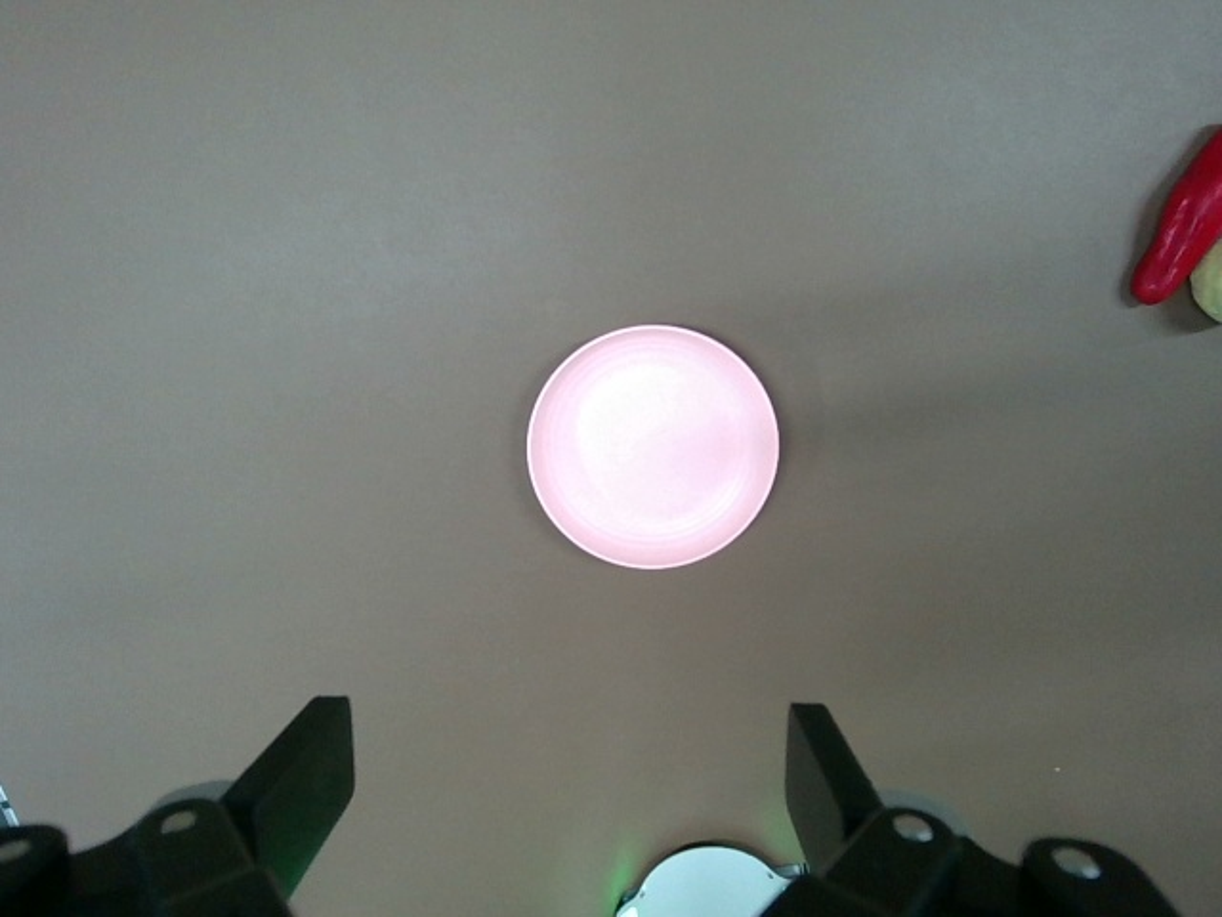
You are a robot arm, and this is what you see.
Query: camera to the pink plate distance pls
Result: 605 mm.
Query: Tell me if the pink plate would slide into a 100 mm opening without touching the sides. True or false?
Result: False.
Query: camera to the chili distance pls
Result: 535 mm.
